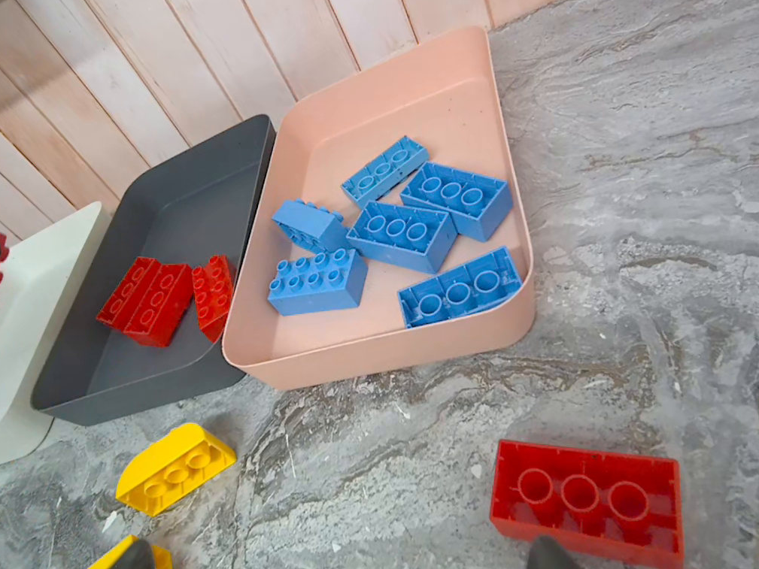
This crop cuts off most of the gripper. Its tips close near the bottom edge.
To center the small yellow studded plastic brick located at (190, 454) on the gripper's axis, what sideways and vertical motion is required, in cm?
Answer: left by 8.3 centimeters, down by 13.0 centimeters
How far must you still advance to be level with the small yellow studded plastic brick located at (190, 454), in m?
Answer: 0.157 meters
